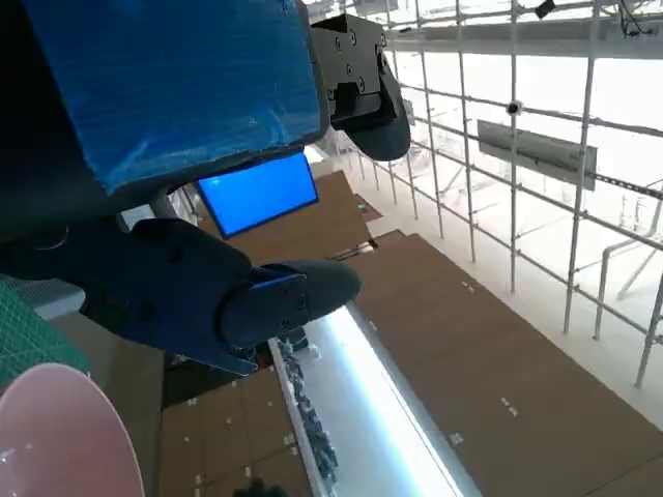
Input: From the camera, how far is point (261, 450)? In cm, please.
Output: roughly 256 cm
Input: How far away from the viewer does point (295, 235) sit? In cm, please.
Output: roughly 411 cm
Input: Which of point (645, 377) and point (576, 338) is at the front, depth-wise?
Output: point (645, 377)
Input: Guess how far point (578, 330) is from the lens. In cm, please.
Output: roughly 309 cm
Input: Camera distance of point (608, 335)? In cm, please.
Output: roughly 298 cm
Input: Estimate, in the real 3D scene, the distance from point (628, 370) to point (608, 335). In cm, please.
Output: roughly 32 cm
